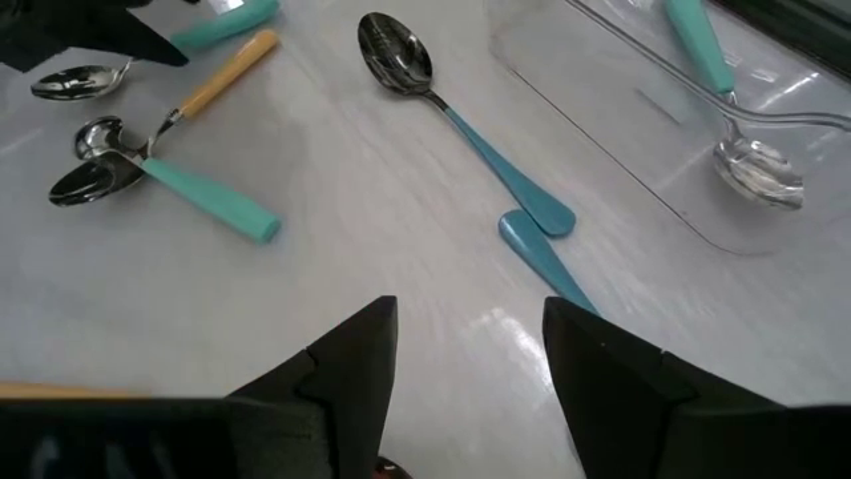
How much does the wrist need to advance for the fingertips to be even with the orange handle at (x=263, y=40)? 0.271 m.
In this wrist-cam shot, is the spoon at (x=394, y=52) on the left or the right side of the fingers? Left.
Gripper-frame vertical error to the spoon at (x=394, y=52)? Up by 0.073 m.
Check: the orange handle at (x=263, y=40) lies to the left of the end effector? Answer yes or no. Yes.
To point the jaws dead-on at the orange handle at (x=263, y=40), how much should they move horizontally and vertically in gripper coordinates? Left by 0.141 m, up by 0.085 m.
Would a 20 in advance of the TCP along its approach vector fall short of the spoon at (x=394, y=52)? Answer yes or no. No.
